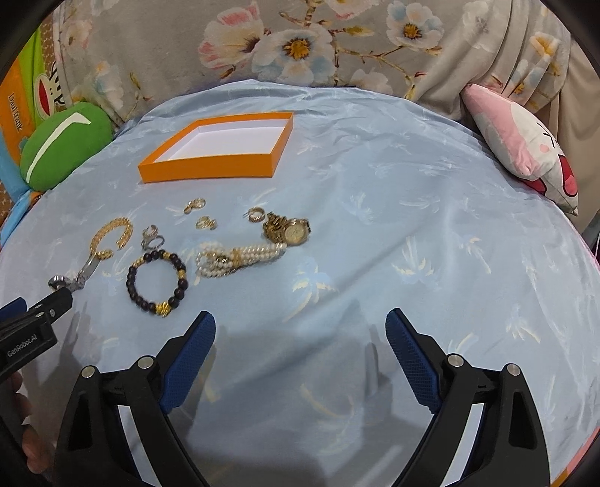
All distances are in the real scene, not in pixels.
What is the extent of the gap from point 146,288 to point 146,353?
58 millimetres

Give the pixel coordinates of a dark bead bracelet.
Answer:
(156, 281)

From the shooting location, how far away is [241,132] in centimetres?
39.0

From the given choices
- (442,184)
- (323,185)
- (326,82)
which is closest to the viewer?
(323,185)

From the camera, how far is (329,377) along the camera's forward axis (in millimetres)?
120

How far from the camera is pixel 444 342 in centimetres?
12.9

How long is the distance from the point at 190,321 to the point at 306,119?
442 mm

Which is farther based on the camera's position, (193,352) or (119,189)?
(119,189)

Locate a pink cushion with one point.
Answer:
[525,145]

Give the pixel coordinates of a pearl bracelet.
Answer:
(236, 256)

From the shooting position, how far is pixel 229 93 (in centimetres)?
44.8

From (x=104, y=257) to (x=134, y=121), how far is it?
2.030 ft

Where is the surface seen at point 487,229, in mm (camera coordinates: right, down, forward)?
(225, -27, 215)

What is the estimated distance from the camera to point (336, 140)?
1.127ft

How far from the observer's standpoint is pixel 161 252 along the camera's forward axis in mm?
178

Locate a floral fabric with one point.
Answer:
(300, 41)

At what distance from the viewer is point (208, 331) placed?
10.7cm

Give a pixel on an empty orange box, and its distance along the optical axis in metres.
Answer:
(221,148), 0.343 metres

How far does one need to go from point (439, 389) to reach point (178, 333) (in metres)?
0.151

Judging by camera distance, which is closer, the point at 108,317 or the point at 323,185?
the point at 108,317

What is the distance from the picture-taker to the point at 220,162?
25.7 cm

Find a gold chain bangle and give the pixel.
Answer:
[112, 234]

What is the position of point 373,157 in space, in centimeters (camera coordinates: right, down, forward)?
(10.8, -14.4, 32.0)
